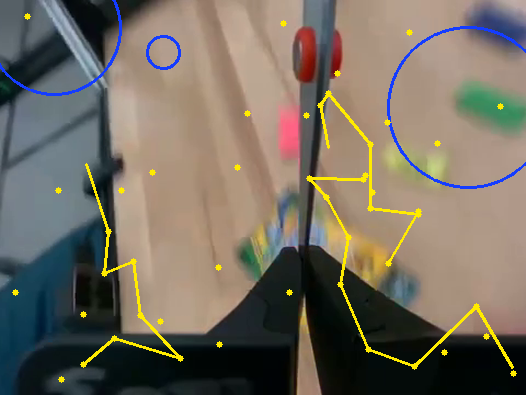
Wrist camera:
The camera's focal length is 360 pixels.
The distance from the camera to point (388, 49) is 32.0 centimetres.
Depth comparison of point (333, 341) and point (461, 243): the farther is point (461, 243).
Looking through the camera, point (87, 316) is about 30.3 centimetres away.
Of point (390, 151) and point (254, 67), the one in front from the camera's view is point (390, 151).
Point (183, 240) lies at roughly 33.8 centimetres from the camera.
